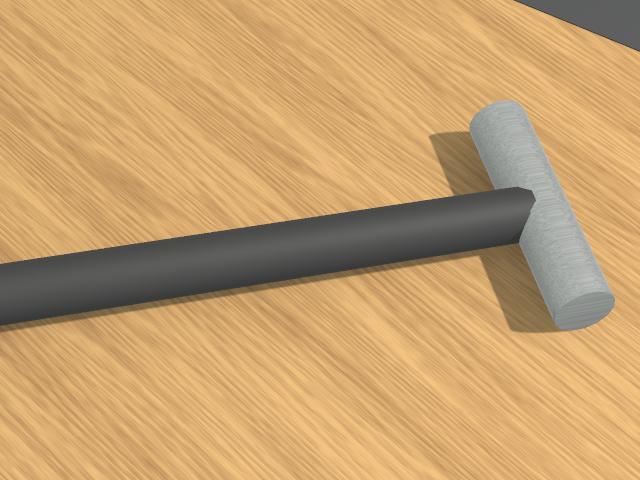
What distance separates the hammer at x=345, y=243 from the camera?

634 millimetres

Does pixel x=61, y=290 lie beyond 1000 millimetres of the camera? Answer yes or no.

no

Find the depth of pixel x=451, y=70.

737 millimetres

